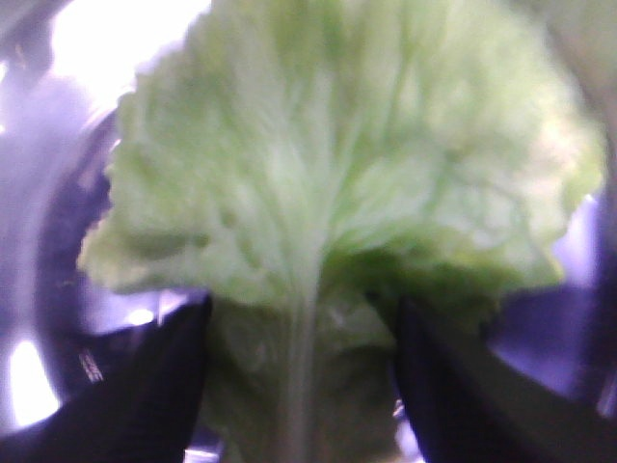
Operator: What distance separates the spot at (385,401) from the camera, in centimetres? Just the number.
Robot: 10.8
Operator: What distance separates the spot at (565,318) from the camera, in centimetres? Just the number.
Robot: 14.0
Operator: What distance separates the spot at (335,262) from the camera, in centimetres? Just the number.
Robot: 10.3
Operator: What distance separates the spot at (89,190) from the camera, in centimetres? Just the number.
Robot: 13.8
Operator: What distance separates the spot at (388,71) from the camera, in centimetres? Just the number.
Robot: 9.5
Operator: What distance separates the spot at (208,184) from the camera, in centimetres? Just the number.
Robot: 10.1
